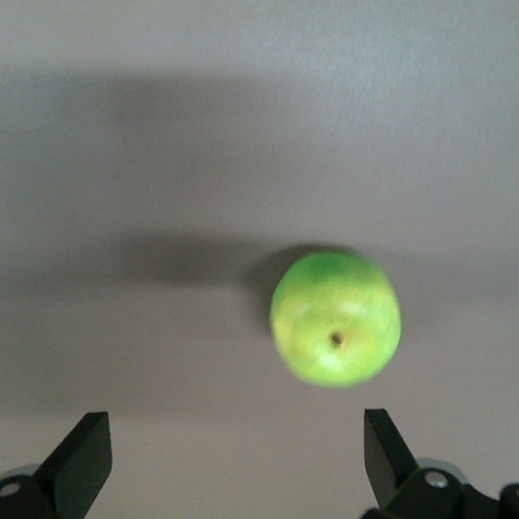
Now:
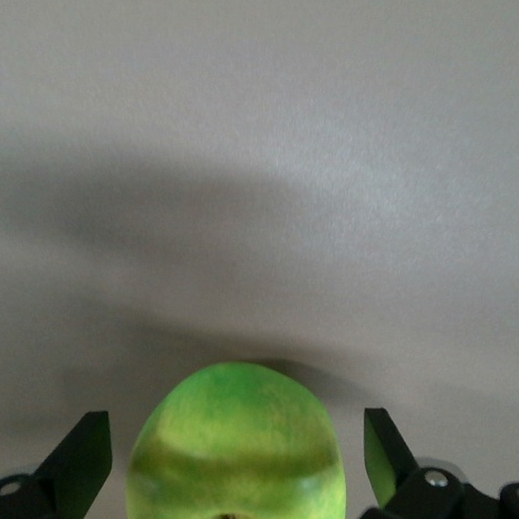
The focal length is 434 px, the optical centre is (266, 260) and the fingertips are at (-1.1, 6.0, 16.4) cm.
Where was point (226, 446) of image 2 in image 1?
[330, 292]
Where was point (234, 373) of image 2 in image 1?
[321, 257]
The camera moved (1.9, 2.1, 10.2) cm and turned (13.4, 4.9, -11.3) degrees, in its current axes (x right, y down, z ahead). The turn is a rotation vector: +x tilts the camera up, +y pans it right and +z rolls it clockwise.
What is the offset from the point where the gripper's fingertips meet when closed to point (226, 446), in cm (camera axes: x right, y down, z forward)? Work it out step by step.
In image 1: (330, 292)
Lens distortion: small
With the camera's turn undone = (330, 292) rotated by (-13.4, -4.9, 11.3) degrees = (277, 405)
Shift in x = 277 - 226 = 51 px
Pixels from centre = 277 - 266 = 11 px
Depth = (focal length * move right - pixels from centre * move ahead) / shift = (434 * 1.9 - 11 * 10.2) / 51 = (824.6 - 112.2) / 51 = 712.4 / 51 = 14.0 cm
Right of the camera = (x - centre x) * depth / focal length = (226 - 266) * 14.0 / 434 = -1.3 cm
Down from the camera = (y - centre y) * depth / focal length = (446 - 260) * 14.0 / 434 = 6.0 cm
From the fingertips = (right, down, depth) - fingertips = (-1.3, 6.0, 14.0) - (-1.1, 6.0, 16.4) = (-0.2, 0.0, -2.4) cm
Between the fingers? yes
